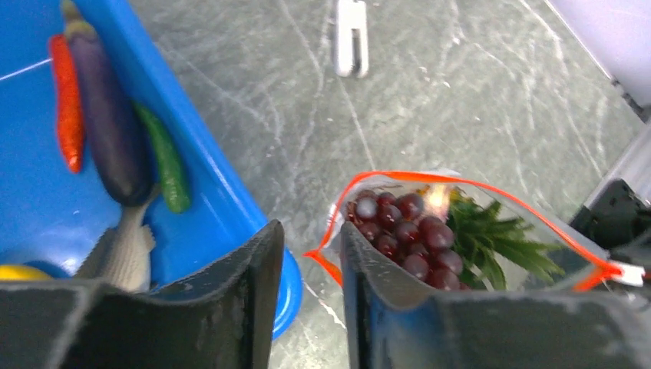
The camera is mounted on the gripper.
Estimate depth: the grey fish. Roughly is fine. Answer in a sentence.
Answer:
Seen from the camera, the grey fish lies at a depth of 0.33 m.
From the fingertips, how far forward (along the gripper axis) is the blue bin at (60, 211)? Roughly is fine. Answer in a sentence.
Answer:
The gripper's remaining advance to be level with the blue bin is 0.11 m.
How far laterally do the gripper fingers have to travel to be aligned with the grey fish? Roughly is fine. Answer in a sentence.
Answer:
Measured sideways from the fingers, the position of the grey fish is 0.20 m to the left.
